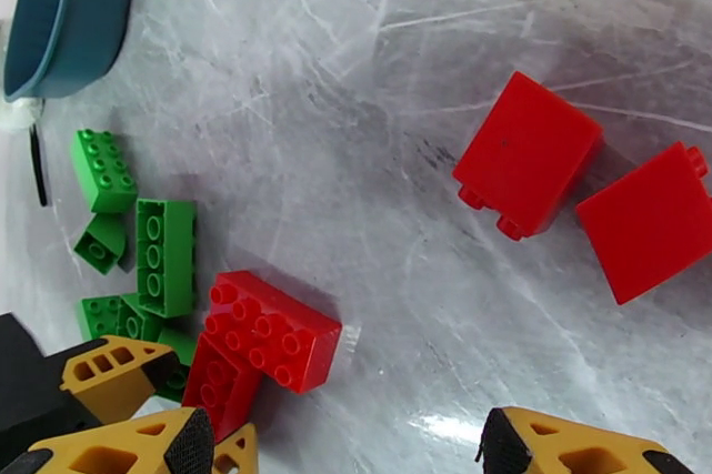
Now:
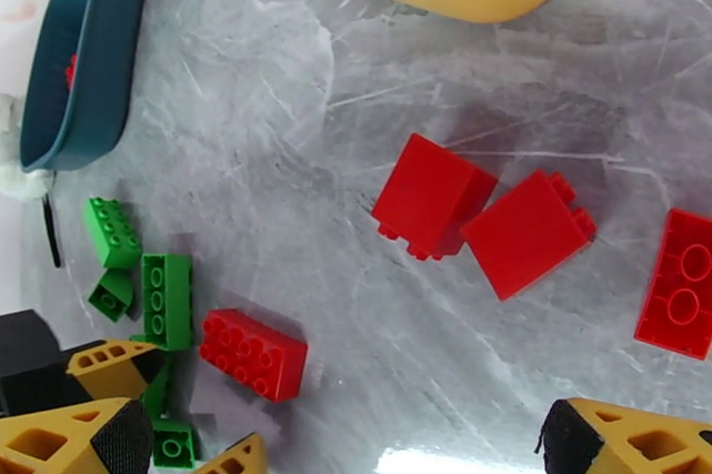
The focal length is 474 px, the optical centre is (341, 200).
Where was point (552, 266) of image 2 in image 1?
[684, 268]
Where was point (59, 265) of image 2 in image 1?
[45, 204]
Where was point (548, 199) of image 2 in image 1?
[687, 181]
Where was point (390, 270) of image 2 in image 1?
[457, 241]
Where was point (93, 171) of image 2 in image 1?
[85, 98]
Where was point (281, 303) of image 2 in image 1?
[309, 269]
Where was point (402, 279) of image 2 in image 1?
[473, 254]
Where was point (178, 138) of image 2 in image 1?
[184, 59]
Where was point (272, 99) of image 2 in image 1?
[307, 15]
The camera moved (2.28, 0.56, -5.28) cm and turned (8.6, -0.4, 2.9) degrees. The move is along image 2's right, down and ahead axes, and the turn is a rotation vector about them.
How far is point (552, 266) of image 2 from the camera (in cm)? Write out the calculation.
In image 1: (684, 268)
Lens distortion: too large to triangulate
Depth ~ 14.9 cm
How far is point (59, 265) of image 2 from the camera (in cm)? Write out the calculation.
In image 1: (45, 204)
Lens distortion: too large to triangulate
Depth ~ 45.0 cm
